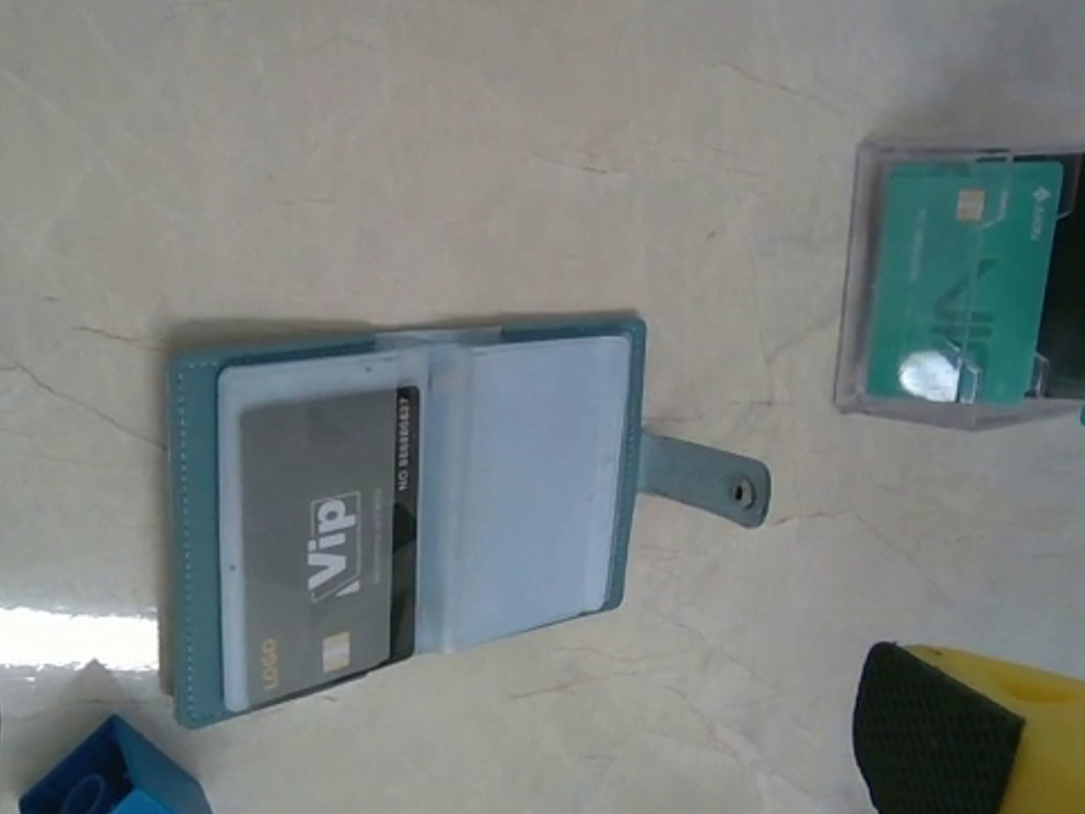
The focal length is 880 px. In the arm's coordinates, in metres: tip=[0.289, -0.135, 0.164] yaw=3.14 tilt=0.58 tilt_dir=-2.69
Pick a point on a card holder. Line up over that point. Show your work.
Card holder: at (532, 474)
Where the gripper would land: (117, 397)
Offset right in the image ≈ 0.119 m
Offset up in the image ≈ -0.038 m
Image right, in the arm's axes = (cos(yaw), sin(yaw)) = (cos(3.14), sin(3.14)) = (-1.000, 0.002)
Image up, in the arm's axes = (-sin(yaw), cos(yaw)) = (-0.002, -1.000)
Move = offset right × image right + offset up × image up = 0.119 × (-1.000, 0.002) + (-0.038) × (-0.002, -1.000) = (-0.119, 0.038) m
New position = tip + move = (0.289, -0.135) + (-0.119, 0.038) = (0.170, -0.097) m
Length of the move = √((-0.119)² + 0.038²) = 0.125 m
Already lined up (within 0.02 m)? 0.125 ≥ 0.02, so no
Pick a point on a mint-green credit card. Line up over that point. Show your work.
Mint-green credit card: at (965, 234)
Where the gripper would land: (117, 397)
Offset right in the image ≈ 0.294 m
Offset up in the image ≈ 0.030 m
Image right, in the arm's axes = (cos(yaw), sin(yaw)) = (cos(3.14), sin(3.14)) = (-1.000, 0.002)
Image up, in the arm's axes = (-sin(yaw), cos(yaw)) = (-0.002, -1.000)
Move = offset right × image right + offset up × image up = 0.294 × (-1.000, 0.002) + 0.030 × (-0.002, -1.000) = (-0.294, -0.029) m
New position = tip + move = (0.289, -0.135) + (-0.294, -0.029) = (-0.005, -0.164) m
Length of the move = √((-0.294)² + (-0.029)²) = 0.295 m
Already lined up (within 0.02 m)? 0.295 ≥ 0.02, so no
